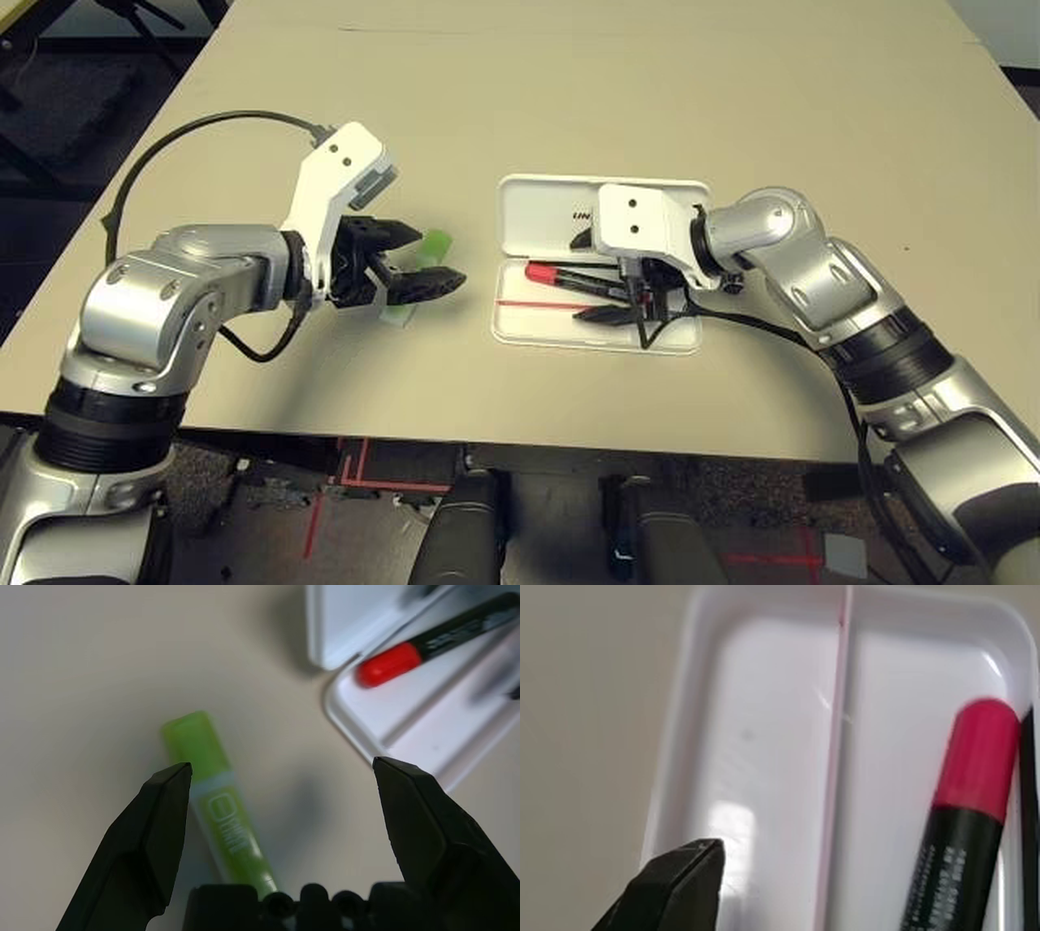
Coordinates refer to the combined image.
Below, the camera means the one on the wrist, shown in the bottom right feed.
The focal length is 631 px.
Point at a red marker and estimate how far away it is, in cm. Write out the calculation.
Location: (951, 906)
Edges: (906, 906), (982, 925)
Size in pixels = √((982 − 906)² + (925 − 906)²) = 78 px
Real size ≈ 1.7 cm
Distance = focal length × real size / size in pixels = 631 × 1.7 / 78 = 13.8 cm
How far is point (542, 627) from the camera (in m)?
0.163
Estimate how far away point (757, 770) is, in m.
0.156
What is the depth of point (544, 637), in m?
0.162
